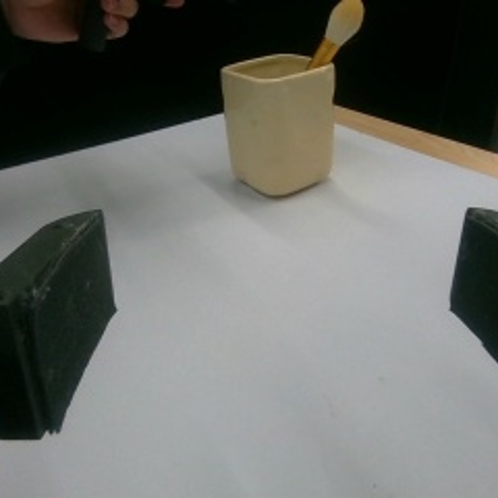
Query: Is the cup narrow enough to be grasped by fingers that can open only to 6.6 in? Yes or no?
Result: yes
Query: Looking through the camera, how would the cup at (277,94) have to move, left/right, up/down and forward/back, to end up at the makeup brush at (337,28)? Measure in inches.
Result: right: 2.0 in; up: 2.2 in; forward: 0.1 in
